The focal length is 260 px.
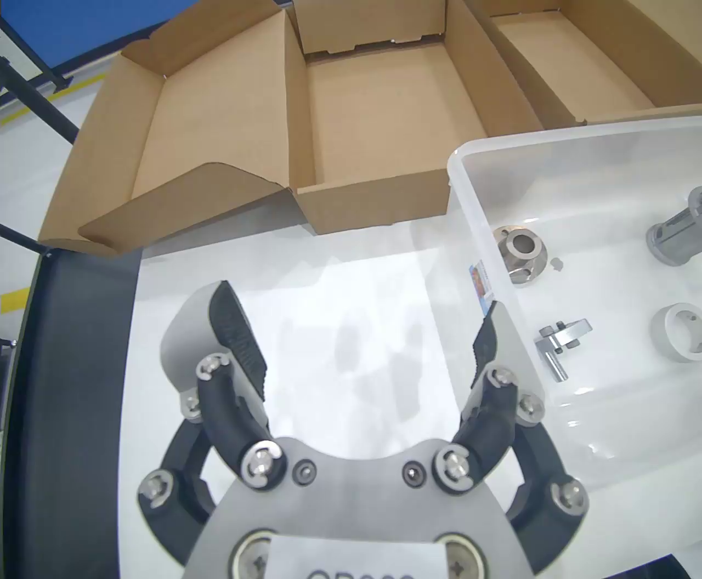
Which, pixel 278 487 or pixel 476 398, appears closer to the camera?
pixel 278 487

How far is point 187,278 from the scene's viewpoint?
26.8 centimetres

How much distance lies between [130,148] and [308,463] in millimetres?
419

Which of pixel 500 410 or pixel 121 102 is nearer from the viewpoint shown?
pixel 500 410

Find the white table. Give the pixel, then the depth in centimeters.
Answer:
[340, 273], 24.9 centimeters

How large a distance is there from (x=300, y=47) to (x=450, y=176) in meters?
0.337

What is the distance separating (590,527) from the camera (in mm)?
167

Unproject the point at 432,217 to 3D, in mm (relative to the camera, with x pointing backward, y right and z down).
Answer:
(-256, 86, -73)

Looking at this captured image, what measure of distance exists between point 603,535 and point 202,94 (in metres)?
0.571

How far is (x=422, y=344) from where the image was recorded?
0.222m

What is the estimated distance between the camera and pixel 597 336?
8.25 inches

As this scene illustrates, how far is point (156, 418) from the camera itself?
0.752ft

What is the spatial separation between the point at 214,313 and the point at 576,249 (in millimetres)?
301

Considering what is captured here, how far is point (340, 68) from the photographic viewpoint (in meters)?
0.339

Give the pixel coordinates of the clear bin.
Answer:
(457, 165)

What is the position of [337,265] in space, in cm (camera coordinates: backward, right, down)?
(-25.2, -0.8, -2.5)

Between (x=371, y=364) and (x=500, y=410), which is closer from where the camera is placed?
(x=500, y=410)

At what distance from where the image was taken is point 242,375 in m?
0.088

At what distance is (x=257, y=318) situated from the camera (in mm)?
246
